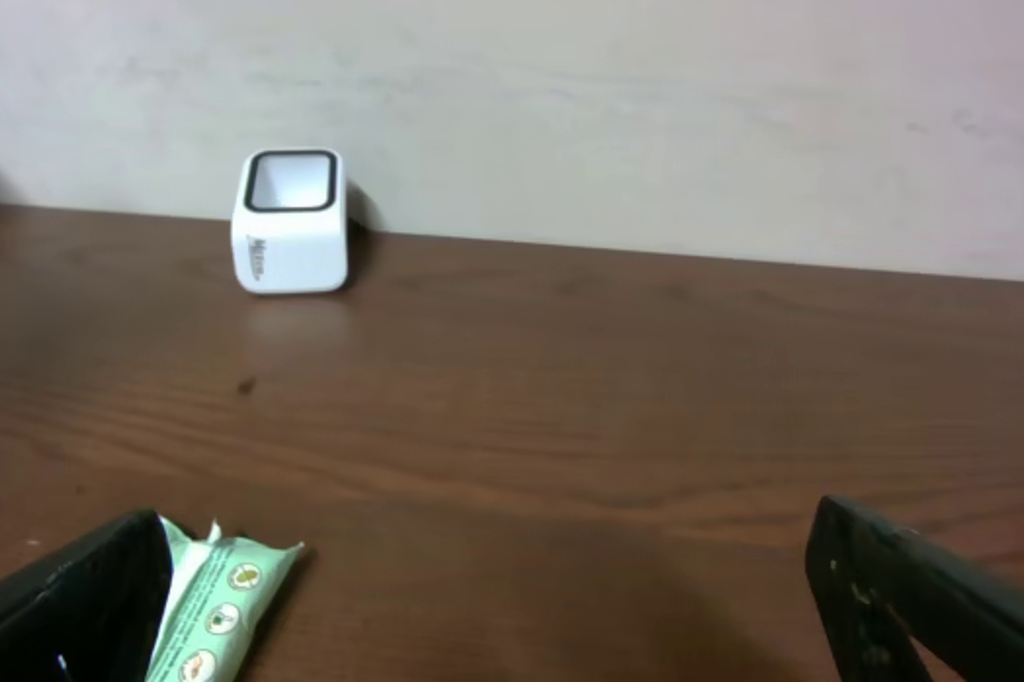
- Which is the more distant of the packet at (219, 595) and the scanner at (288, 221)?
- the scanner
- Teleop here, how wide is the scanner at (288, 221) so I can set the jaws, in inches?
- 3.4in
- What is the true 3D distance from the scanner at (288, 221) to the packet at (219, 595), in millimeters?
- 303mm
